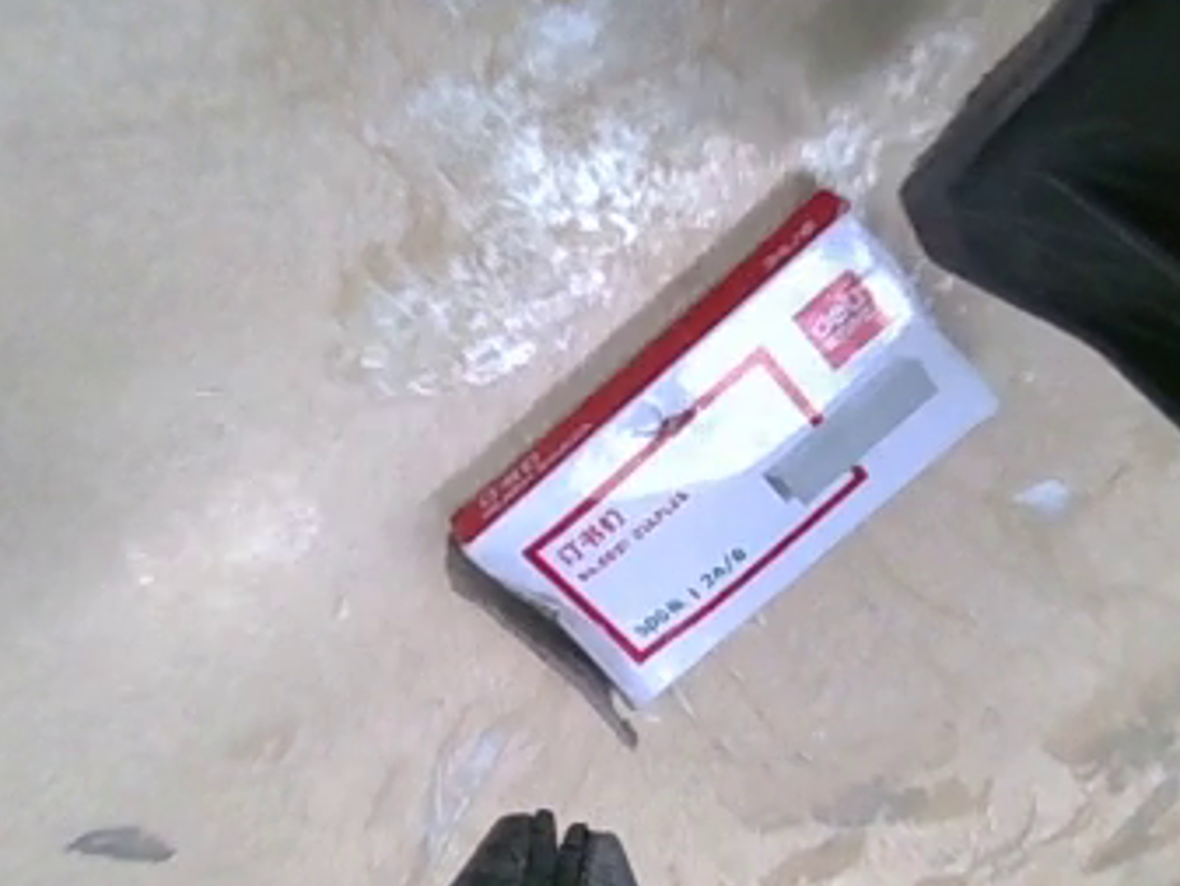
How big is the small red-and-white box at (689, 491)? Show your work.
Physical size ~ 6.6 cm
Edge pixels: (551, 614), (913, 294)
Size in the image = sqrt((913 - 551)**2 + (614 - 294)**2) = 483 px
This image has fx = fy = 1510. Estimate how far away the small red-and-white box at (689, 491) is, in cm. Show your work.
Distance = focal length * physical size / size in the image = 1510 * 6.6 / 483 = 20.6 cm
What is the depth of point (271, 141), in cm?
18.3
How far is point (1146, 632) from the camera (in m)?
0.255
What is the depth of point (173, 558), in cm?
20.4
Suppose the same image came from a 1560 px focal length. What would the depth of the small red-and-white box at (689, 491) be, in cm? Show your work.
Distance = focal length * physical size / size in the image = 1560 * 6.6 / 483 = 21.3 cm
